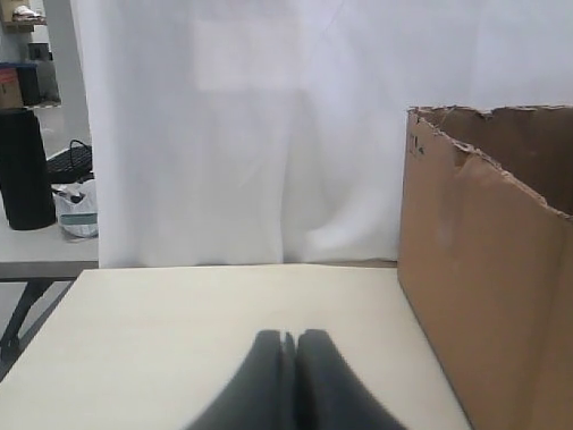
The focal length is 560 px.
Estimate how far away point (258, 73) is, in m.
0.620
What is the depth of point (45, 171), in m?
0.987
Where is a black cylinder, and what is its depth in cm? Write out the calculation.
Position in the image: (13, 129)
Edges: (8, 110), (35, 228)
Apparent span = sqrt((35 - 8)^2 + (228 - 110)^2) = 121 px
Actual span: about 20.4 cm
Distance from the camera = focal length * actual span / apparent span = 560 * 20.4 / 121 = 94.4 cm
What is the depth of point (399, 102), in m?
0.638
